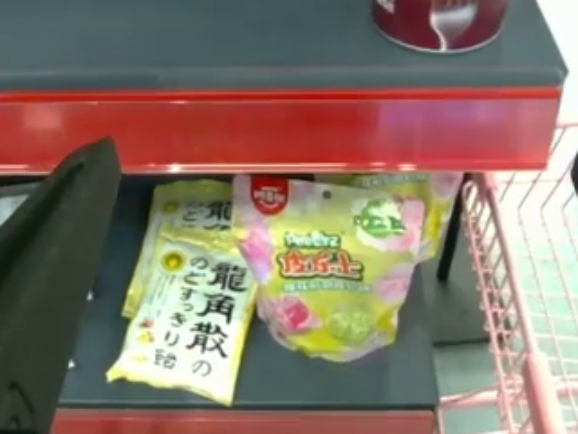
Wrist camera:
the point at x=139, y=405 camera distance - 0.607 metres
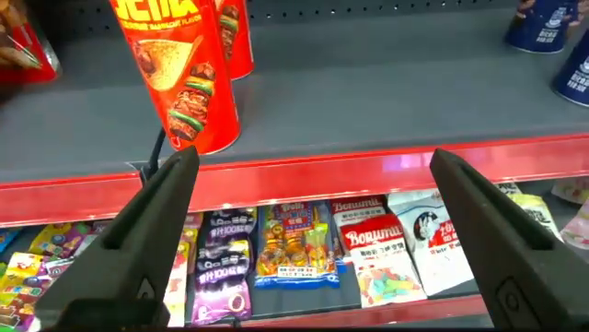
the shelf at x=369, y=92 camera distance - 0.317 metres
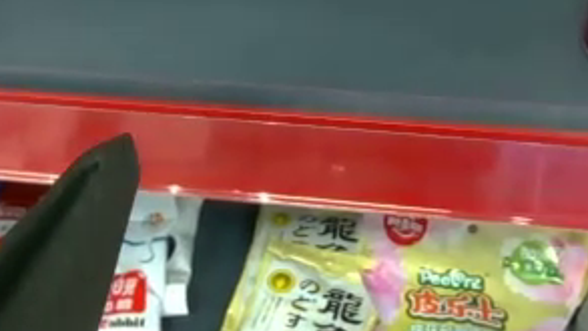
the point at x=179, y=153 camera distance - 0.274 metres
